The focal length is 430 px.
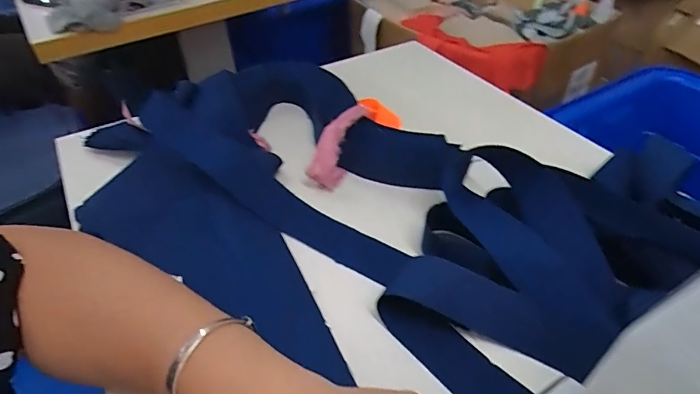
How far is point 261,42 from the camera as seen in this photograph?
1127 mm

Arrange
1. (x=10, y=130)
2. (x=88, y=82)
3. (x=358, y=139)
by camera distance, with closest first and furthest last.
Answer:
(x=358, y=139) < (x=10, y=130) < (x=88, y=82)

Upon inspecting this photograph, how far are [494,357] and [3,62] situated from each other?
124.6cm

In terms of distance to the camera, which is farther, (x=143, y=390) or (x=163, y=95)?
(x=163, y=95)

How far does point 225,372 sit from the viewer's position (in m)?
0.242

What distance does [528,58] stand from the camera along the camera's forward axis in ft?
2.946

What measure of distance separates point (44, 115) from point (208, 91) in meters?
0.361

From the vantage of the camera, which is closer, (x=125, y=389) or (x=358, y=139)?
(x=125, y=389)

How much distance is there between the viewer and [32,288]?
10.30 inches

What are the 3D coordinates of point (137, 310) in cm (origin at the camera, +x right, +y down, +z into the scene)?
(-13.0, 6.9, 26.4)

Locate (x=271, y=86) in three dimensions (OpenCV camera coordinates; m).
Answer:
(-0.099, -0.140, 0.546)

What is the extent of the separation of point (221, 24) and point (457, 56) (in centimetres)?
51.5

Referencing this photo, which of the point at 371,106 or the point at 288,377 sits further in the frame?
the point at 371,106

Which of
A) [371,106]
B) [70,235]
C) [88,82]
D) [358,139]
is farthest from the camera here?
[88,82]

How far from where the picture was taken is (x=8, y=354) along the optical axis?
0.819 ft

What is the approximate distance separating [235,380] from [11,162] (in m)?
0.542

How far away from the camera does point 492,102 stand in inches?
24.21

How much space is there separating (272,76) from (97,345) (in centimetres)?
37.9

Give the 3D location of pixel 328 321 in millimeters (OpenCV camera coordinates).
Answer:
(-17, 95, 328)

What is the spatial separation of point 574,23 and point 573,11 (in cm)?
2.7

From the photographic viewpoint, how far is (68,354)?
0.266 metres

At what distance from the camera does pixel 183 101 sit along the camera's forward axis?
49.0 centimetres

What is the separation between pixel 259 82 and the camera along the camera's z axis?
54.4 cm
